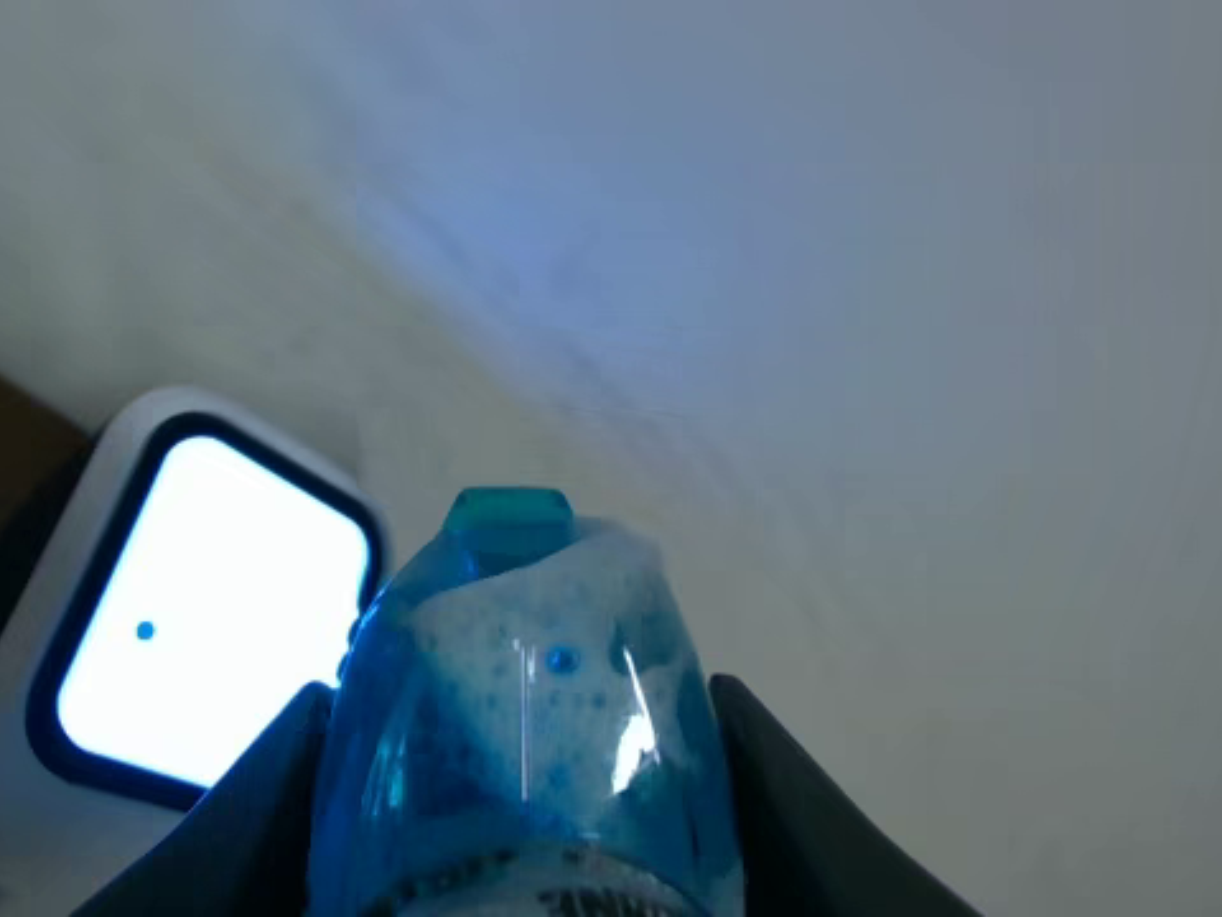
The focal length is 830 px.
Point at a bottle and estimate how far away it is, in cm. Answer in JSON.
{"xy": [523, 780], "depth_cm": 7.1}
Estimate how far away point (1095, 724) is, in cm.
39.1
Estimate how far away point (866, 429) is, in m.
0.27
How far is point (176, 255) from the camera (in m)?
0.22
